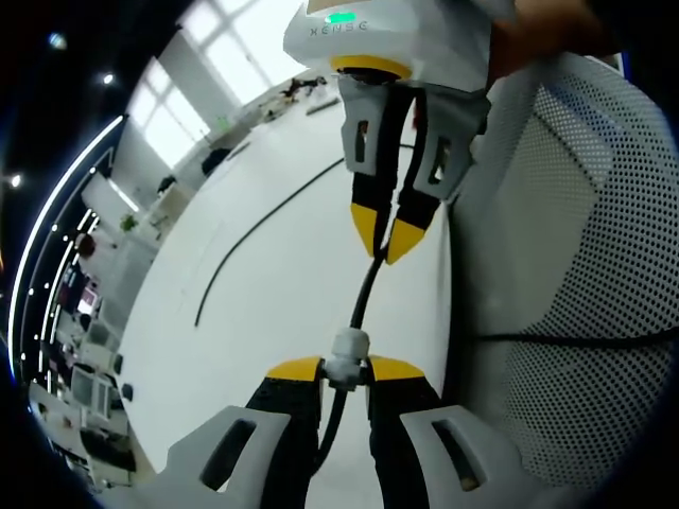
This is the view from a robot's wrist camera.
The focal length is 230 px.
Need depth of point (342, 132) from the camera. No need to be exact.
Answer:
5 in
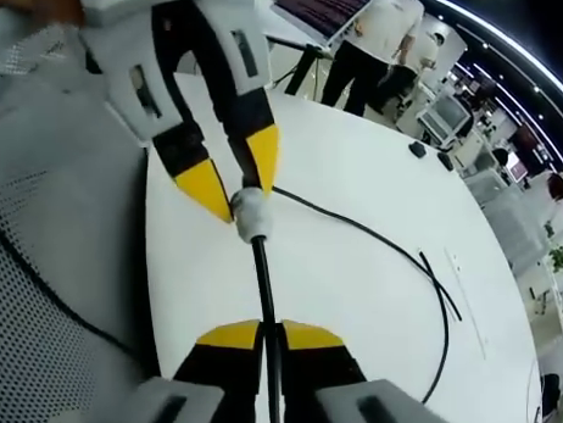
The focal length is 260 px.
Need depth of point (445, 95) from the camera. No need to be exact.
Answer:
88 in
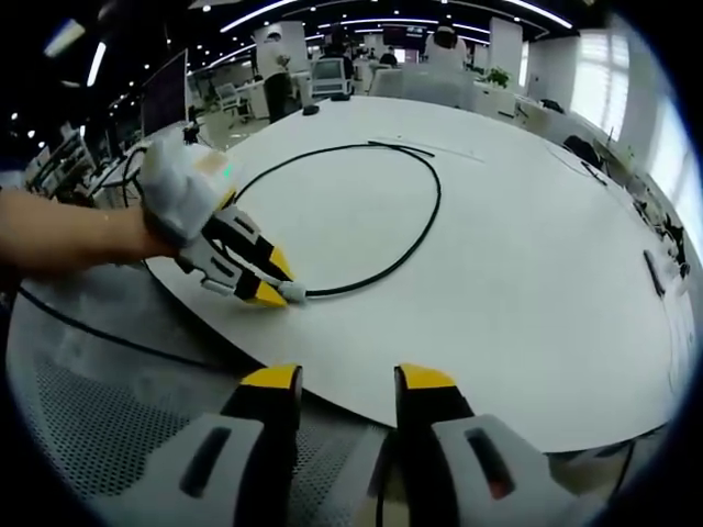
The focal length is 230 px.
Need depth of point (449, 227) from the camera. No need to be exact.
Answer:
13 in
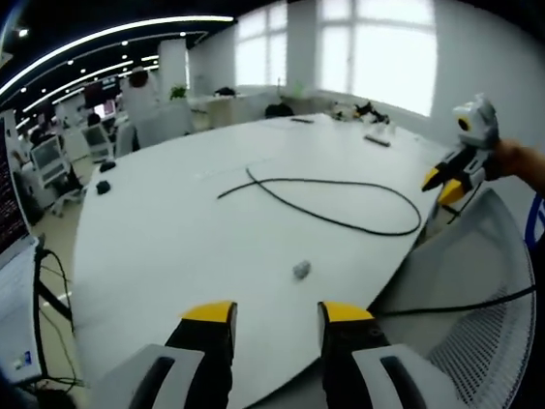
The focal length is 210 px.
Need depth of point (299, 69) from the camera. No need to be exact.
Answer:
102 in
